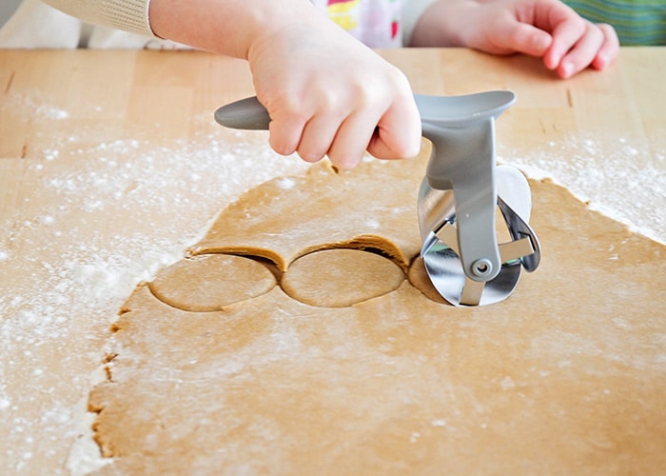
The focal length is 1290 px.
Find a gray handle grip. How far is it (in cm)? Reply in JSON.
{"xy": [446, 162], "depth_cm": 61.1}
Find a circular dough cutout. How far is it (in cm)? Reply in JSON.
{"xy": [211, 282], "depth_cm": 65.8}
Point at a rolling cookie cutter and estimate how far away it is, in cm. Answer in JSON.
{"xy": [458, 196], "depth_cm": 61.4}
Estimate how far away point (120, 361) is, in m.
0.61
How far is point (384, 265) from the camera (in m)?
0.67
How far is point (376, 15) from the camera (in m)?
0.91
